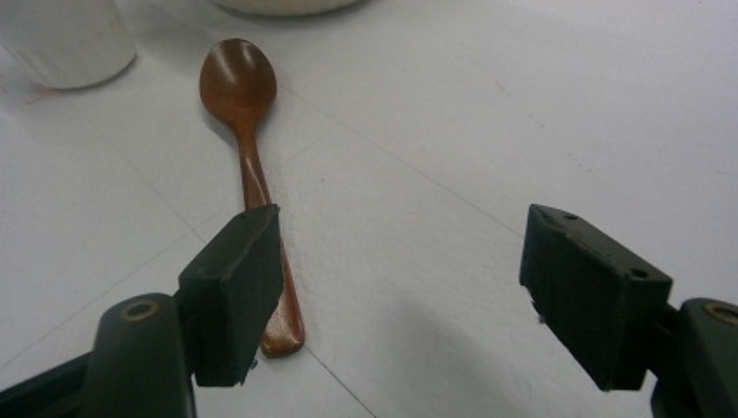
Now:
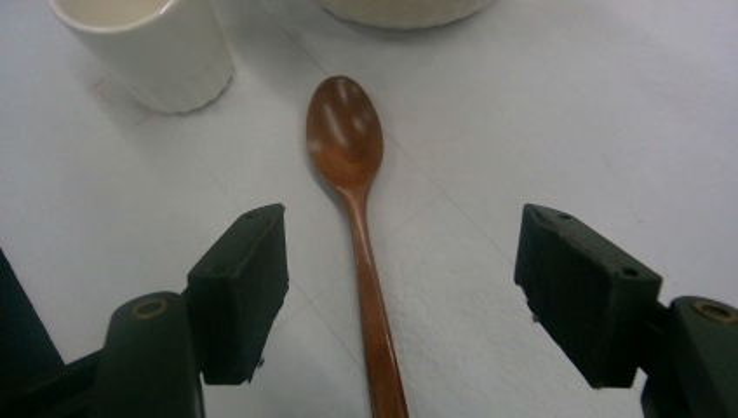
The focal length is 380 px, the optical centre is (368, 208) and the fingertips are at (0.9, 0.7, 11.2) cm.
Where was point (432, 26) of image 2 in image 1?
[323, 12]
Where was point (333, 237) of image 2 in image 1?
[224, 170]
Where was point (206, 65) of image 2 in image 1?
[98, 33]
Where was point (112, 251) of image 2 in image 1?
out of view
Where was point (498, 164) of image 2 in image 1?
[396, 98]
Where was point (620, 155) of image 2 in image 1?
[512, 81]
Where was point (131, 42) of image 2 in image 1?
out of view
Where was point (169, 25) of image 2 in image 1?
out of view
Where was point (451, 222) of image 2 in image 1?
[352, 145]
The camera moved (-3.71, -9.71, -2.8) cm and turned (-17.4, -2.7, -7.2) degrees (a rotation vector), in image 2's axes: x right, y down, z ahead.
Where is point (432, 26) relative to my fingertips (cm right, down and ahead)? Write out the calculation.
Match in image 1: (323, 12)
Lens distortion: small
Corrected for the turn = (323, 12) rotated by (17.4, 2.7, 7.2) degrees = (372, -171)
Parallax in y = -171 − 26 = -197 px
Pixels from centre = -171 − 208 = -379 px
Depth = (focal length × move down − pixels from centre × move ahead) ÷ parallax = (380 × (-9.71) − (-379) × (-2.8)) ÷ (-197) = (-3689.8 − 1061.2) ÷ (-197) = -4751 ÷ (-197) = 24.1 cm
Right of the camera = (x − centre x) × depth ÷ focal length = (432 − 368) × 24.1 ÷ 380 = 4.1 cm
Down from the camera = (y − centre y) × depth ÷ focal length = (26 − 208) × 24.1 ÷ 380 = -11.5 cm
From the fingertips = (right, down, depth) − fingertips = (4.1, -11.5, 24.1) − (0.9, 0.7, 11.2) = (3.2, -12.2, 12.9) cm
Between the fingers? no
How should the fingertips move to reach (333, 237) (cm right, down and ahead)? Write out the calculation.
Match in image 1: (224, 170)
Lens distortion: small
Corrected for the turn = (224, 170) rotated by (17.4, 2.7, 7.2) degrees = (246, 29)
Parallax in y = 29 − 237 = -208 px
Pixels from centre = 29 − 208 = -179 px
Depth = (focal length × move down − pixels from centre × move ahead) ÷ parallax = (380 × (-9.71) − (-179) × (-2.8)) ÷ (-208) = (-3689.8 − 501.2) ÷ (-208) = -4191 ÷ (-208) = 20.1 cm
Right of the camera = (x − centre x) × depth ÷ focal length = (333 − 368) × 20.1 ÷ 380 = -1.9 cm
Down from the camera = (y − centre y) × depth ÷ focal length = (237 − 208) × 20.1 ÷ 380 = 1.5 cm
From the fingertips = (right, down, depth) − fingertips = (-1.9, 1.5, 20.1) − (0.9, 0.7, 11.2) = (-2.8, 0.8, 8.9) cm
Between the fingers? no
